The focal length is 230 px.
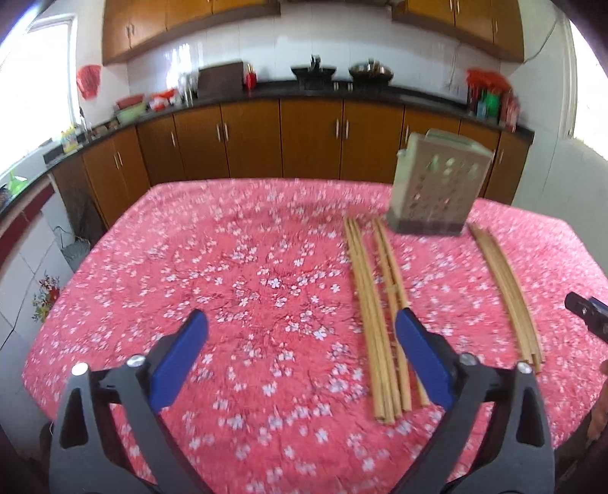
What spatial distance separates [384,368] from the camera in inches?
6.61

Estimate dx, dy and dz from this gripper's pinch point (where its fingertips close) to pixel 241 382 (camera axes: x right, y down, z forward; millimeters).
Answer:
(-49, 73, 30)

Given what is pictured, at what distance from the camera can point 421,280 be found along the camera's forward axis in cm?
24.2

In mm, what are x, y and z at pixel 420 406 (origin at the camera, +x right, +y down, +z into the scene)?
(95, 128, 138)

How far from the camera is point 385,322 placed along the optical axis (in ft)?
0.674

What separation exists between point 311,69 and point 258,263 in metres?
1.420

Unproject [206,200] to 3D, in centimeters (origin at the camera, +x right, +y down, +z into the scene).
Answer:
(-17.3, -8.6, 38.7)

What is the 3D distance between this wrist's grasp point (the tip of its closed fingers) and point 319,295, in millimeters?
104

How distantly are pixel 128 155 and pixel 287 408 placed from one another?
187.7 centimetres

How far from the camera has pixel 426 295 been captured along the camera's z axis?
0.741ft

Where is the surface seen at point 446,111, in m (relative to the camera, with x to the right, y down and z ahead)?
(0.898, -0.853, 1.068)

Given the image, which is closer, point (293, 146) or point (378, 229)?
point (378, 229)

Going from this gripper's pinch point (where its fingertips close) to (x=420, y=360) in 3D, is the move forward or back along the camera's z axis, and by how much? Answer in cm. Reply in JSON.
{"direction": "back", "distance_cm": 4.9}

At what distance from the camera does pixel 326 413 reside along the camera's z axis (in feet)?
0.468

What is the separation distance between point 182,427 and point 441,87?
2.313 meters

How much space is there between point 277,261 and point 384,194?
0.811ft

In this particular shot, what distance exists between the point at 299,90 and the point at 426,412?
62.79 inches

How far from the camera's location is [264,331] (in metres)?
0.200

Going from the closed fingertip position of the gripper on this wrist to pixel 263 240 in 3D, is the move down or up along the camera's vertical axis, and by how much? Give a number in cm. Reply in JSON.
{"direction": "up", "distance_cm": 4.5}

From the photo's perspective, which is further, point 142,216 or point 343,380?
point 142,216

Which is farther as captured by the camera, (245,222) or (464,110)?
(464,110)

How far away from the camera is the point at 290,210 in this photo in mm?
352

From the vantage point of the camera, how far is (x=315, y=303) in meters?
0.224

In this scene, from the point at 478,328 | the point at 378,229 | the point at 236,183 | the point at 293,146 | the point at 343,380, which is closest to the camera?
the point at 343,380

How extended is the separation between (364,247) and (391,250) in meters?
0.034

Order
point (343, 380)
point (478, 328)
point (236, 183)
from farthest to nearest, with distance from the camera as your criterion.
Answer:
point (236, 183) → point (478, 328) → point (343, 380)

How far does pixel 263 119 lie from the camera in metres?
1.256
